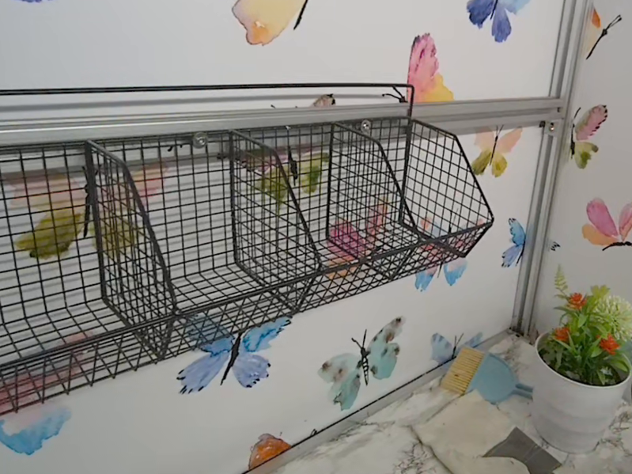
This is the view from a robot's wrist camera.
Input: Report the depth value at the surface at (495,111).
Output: 73.2 centimeters
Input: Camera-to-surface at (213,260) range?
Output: 55.0 centimeters
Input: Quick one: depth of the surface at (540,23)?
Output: 75.0 centimeters
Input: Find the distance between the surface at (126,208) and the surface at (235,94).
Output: 13.5 centimeters
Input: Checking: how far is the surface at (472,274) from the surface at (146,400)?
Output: 51.3 centimeters
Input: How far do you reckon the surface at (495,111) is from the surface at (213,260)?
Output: 44.1 centimeters
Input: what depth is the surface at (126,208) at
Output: 48.2 centimeters
